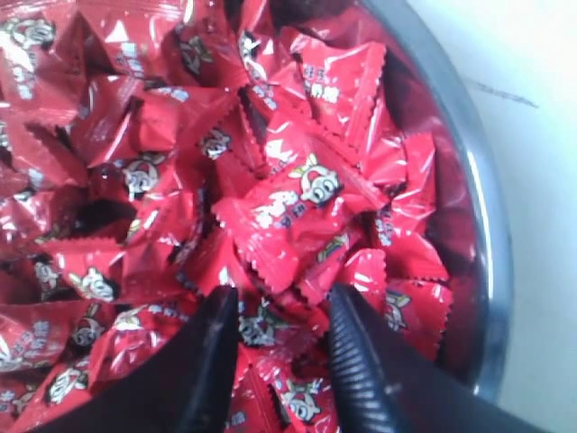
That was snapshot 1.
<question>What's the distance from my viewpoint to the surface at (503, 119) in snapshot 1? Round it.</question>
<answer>Somewhere near 15 centimetres.</answer>
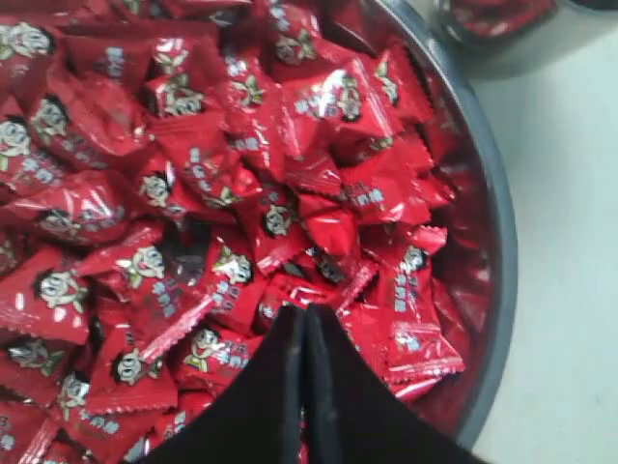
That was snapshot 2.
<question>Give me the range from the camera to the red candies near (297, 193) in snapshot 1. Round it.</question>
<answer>12 centimetres or so.</answer>
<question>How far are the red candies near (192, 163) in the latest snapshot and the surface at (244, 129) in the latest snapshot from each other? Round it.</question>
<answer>Just about 2 centimetres.</answer>
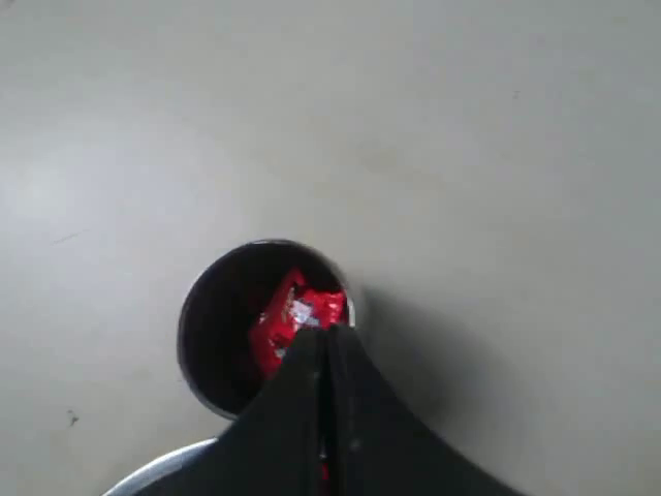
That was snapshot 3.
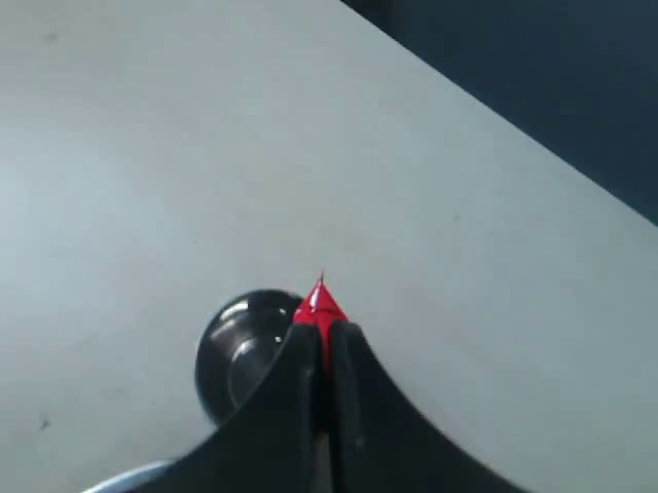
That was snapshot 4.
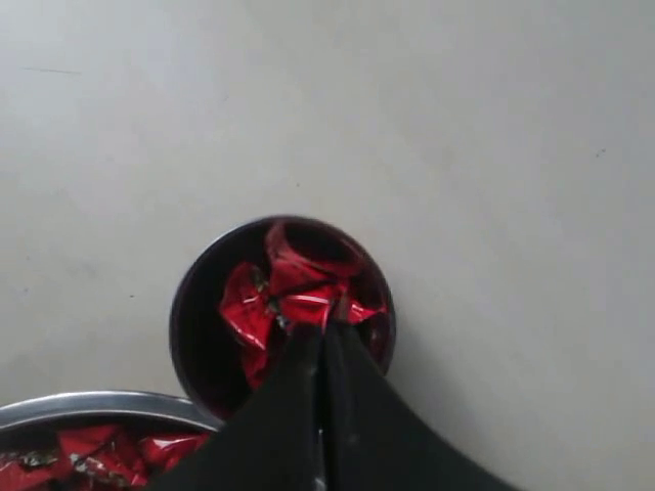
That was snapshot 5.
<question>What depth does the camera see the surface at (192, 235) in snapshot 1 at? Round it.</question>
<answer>13 centimetres.</answer>
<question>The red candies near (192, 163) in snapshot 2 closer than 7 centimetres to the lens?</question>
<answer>no</answer>
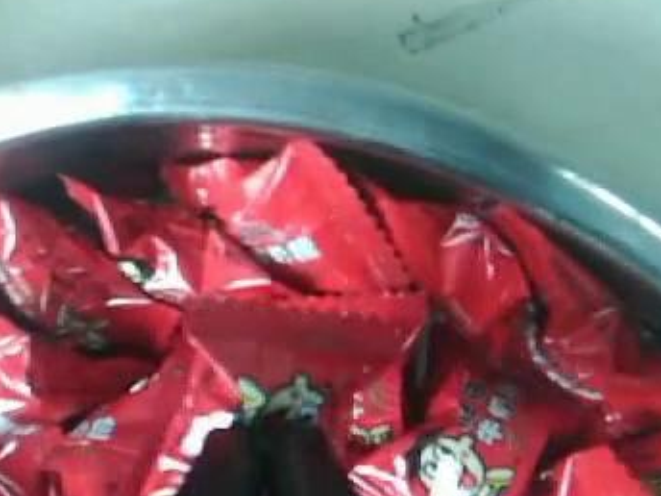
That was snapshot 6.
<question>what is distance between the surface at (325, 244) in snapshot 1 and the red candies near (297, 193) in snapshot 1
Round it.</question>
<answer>Roughly 2 centimetres.</answer>
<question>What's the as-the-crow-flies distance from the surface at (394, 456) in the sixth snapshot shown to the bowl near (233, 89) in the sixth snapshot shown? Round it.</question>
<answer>About 6 centimetres apart.</answer>
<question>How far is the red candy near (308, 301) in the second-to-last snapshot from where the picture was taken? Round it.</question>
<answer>Around 16 centimetres.</answer>
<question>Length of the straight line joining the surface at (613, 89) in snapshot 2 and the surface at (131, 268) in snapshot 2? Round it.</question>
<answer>About 23 centimetres, straight-line.</answer>
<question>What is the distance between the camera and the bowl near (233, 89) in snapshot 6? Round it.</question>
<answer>It's 13 centimetres away.</answer>
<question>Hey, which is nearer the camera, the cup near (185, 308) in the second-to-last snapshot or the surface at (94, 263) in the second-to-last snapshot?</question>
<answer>the cup near (185, 308) in the second-to-last snapshot</answer>
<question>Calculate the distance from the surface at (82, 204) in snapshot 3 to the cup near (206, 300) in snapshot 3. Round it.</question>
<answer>About 14 centimetres.</answer>
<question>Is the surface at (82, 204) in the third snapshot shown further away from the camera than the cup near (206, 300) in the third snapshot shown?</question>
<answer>yes</answer>
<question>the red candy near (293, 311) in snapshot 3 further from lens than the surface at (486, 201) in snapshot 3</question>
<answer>no</answer>
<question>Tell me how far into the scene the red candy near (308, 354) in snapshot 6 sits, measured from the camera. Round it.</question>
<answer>The depth is 14 centimetres.</answer>
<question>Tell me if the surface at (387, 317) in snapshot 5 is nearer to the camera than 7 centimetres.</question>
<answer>no</answer>
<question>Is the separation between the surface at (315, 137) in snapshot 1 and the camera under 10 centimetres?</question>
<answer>no</answer>
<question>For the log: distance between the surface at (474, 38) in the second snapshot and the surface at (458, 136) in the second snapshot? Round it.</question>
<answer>Just about 3 centimetres.</answer>
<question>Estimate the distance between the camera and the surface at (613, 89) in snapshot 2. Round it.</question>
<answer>I'd say 23 centimetres.</answer>
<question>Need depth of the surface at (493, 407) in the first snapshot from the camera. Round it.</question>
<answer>I'd estimate 6 centimetres.</answer>
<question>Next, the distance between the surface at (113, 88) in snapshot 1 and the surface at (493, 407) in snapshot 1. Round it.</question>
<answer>My estimate is 13 centimetres.</answer>
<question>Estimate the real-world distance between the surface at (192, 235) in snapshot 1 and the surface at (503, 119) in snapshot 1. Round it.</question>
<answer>Roughly 11 centimetres in a straight line.</answer>
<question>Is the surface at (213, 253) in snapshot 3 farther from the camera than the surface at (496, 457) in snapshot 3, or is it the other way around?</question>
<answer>The surface at (213, 253) in snapshot 3 is more distant.</answer>
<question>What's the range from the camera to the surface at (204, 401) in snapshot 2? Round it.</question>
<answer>Depth: 17 centimetres.</answer>
